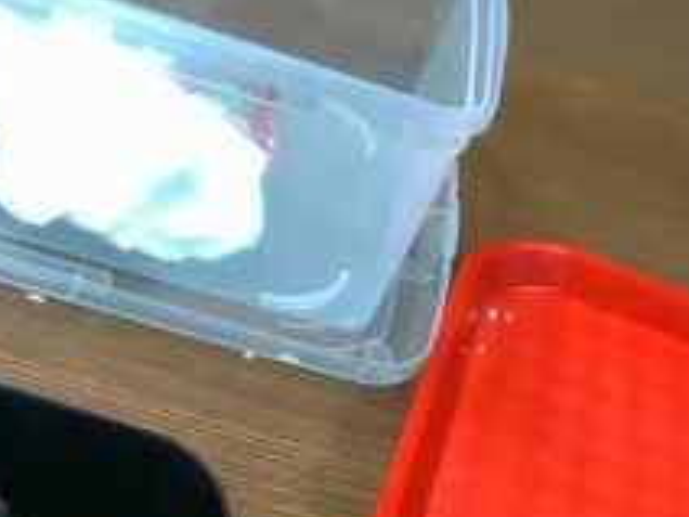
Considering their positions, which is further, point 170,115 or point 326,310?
point 326,310

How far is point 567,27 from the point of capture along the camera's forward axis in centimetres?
60.0

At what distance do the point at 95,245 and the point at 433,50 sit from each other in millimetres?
179

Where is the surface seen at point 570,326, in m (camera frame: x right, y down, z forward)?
(0.090, 0.027, 0.413)

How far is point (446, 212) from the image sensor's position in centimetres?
43.2

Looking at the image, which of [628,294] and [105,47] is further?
[628,294]

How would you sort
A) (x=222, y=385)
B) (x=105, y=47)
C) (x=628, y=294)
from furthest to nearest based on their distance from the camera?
(x=628, y=294) → (x=222, y=385) → (x=105, y=47)

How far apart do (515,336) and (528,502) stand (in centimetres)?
7.8

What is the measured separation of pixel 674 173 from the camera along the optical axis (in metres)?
0.547

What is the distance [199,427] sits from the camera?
331 millimetres

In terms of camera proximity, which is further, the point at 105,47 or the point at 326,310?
the point at 326,310

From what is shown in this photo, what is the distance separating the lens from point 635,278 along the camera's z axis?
16.81 inches

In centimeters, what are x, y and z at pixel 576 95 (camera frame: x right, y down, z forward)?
(13.2, -9.2, 58.5)

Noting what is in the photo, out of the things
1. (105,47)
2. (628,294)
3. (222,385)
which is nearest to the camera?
(105,47)

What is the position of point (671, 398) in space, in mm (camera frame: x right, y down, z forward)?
(125, 54, 396)

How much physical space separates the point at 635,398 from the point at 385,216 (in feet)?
0.432

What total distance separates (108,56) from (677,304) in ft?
0.808

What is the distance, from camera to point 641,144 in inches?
22.14

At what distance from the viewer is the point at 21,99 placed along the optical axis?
1.101 feet

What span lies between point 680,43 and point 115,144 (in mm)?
378

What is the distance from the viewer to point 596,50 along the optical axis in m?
0.605

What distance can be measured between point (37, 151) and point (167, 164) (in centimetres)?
4.6

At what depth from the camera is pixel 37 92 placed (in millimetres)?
330
